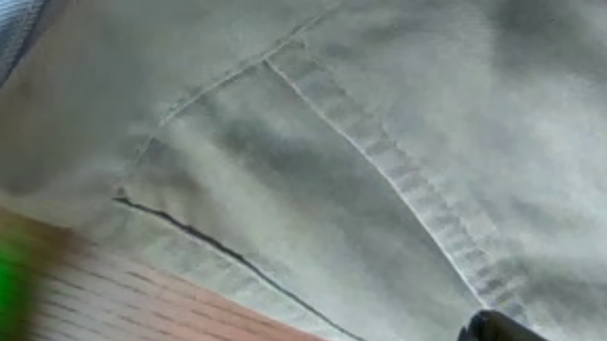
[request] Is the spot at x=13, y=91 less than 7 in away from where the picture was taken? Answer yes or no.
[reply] yes
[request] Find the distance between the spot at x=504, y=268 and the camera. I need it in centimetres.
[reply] 18 cm
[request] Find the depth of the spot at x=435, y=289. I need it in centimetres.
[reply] 19 cm
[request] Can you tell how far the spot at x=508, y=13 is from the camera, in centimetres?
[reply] 13 cm
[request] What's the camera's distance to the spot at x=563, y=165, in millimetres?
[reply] 157 mm
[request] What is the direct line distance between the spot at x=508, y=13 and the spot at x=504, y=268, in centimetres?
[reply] 8 cm
